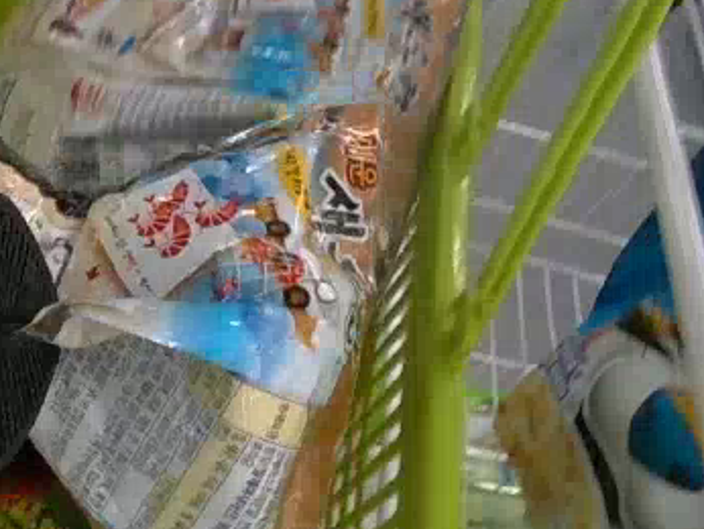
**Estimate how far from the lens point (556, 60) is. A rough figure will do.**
The camera is 210 cm from point (556, 60).

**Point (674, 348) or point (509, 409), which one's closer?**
That's point (674, 348).

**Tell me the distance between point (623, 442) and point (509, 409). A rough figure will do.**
My estimate is 10 cm.

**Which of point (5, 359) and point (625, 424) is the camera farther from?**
Point (625, 424), I'd say.

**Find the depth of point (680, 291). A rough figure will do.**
24 cm, roughly.

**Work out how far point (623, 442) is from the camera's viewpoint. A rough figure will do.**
The depth is 42 cm.

